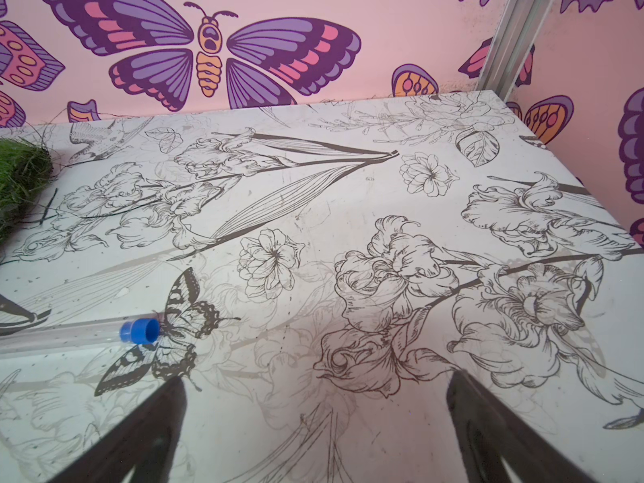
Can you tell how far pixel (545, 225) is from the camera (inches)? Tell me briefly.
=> The z-distance from the camera to pixel (545, 225) is 9.3 inches.
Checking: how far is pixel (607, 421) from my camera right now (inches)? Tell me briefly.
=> In camera coordinates, pixel (607, 421) has a depth of 6.1 inches.
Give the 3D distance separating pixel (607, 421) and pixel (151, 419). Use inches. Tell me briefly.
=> Taking depth into account, pixel (607, 421) and pixel (151, 419) are 8.8 inches apart.
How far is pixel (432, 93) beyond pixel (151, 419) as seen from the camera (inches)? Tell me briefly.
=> Pixel (432, 93) is farther from the camera than pixel (151, 419) by 13.4 inches.
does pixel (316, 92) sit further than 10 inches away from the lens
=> Yes
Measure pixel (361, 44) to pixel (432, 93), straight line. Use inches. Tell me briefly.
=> Going straight from pixel (361, 44) to pixel (432, 93) covers 5.2 inches.
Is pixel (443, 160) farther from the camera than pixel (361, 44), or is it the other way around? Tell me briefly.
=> Seen from the camera, of pixel (443, 160) and pixel (361, 44) the further one is pixel (361, 44).
